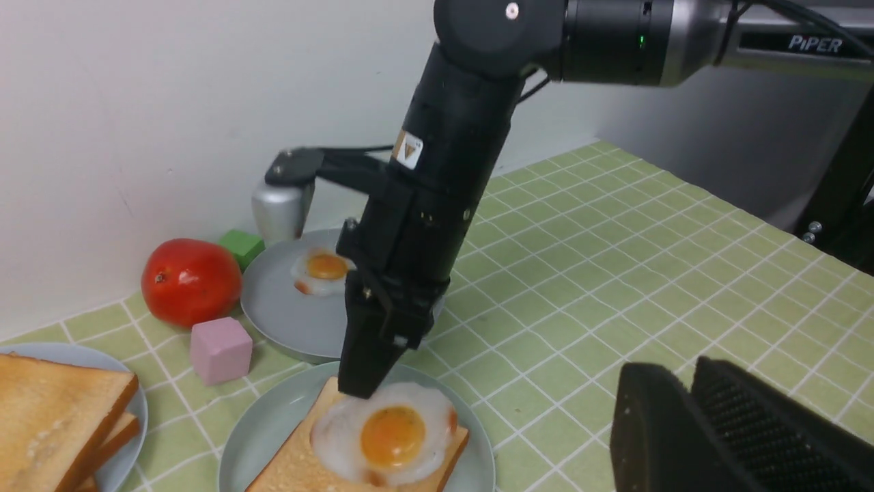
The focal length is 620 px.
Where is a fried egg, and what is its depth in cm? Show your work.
Location: (380, 438)
Edge pixels: (318, 457), (457, 417)
Apparent span = sqrt((457 - 318)^2 + (457 - 417)^2) = 145 px
True span ≈ 10.4 cm
Distance from the camera = focal length * true span / apparent span = 620 * 10.4 / 145 = 44.5 cm
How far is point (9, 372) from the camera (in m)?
0.430
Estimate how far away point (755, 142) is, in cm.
147.0
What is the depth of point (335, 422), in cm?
44.0
